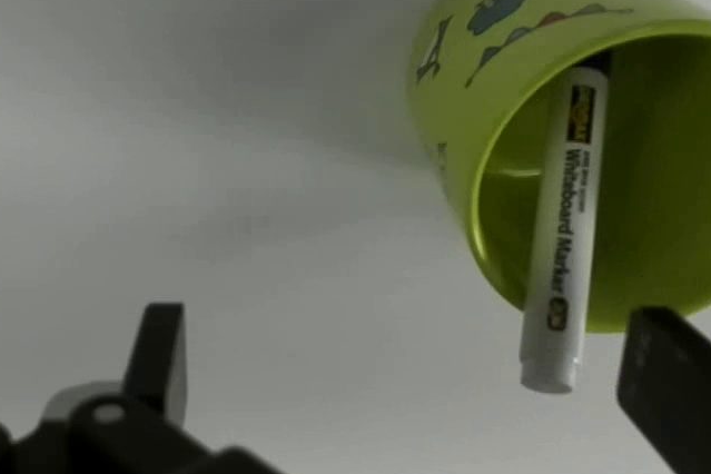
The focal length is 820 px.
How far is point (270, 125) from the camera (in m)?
0.29
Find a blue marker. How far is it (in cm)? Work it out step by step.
Position in the image: (566, 223)
Edge pixels: (536, 227), (594, 233)
Size in the image = √((594 − 536)² + (233 − 227)²) = 58 px
True size ≈ 1.4 cm
Distance from the camera = focal length × true size ÷ size in the image = 820 × 1.4 ÷ 58 = 19.8 cm
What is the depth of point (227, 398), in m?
0.35
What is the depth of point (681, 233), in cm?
23.3
